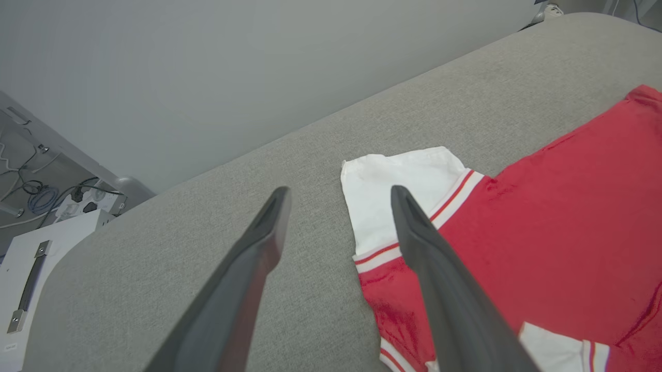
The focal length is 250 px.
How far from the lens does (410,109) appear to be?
0.366 m

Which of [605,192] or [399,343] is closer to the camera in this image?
[399,343]

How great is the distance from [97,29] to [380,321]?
0.528 m

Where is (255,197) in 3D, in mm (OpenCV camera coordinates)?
(-94, 26, 308)

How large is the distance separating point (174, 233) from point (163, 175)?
0.358 meters

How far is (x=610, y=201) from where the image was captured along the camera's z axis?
0.238 metres

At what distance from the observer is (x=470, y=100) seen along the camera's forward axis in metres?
0.357

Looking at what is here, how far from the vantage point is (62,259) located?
1.066 ft

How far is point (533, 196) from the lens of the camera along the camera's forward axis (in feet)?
0.828

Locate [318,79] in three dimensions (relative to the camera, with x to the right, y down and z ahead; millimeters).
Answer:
(-29, -216, 559)

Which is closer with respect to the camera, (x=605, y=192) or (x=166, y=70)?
(x=605, y=192)

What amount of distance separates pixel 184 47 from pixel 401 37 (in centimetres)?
44.4

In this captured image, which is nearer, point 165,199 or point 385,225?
point 385,225

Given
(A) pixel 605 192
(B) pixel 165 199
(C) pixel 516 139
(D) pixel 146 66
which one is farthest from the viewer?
(D) pixel 146 66

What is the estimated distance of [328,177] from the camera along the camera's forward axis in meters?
0.307

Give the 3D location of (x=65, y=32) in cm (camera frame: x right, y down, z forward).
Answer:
(-37.9, -20.5, 33.4)

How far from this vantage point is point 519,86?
14.18 inches

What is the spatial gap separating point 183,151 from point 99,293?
13.72 inches

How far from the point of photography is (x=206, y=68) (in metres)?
0.452

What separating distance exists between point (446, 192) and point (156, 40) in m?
0.478

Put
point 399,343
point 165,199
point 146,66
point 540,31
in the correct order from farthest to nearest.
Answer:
point 540,31, point 146,66, point 165,199, point 399,343

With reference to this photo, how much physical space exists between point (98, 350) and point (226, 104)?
42.8 cm

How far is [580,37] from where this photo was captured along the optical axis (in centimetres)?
42.5
